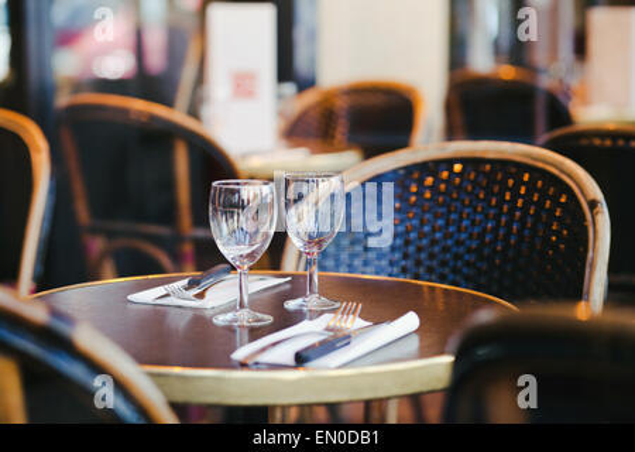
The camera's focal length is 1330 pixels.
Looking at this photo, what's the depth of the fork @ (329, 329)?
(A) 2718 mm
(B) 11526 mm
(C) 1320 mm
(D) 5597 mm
(C)
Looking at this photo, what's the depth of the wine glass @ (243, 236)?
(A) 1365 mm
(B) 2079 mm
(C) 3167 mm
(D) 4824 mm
(A)
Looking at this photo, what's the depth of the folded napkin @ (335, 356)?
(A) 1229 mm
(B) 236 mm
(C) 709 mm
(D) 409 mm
(A)
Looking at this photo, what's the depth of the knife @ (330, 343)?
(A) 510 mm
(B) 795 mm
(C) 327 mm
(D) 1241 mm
(D)
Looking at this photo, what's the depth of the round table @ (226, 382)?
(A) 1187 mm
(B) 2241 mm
(A)
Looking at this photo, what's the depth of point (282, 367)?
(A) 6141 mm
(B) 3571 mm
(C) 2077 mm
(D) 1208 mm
(D)
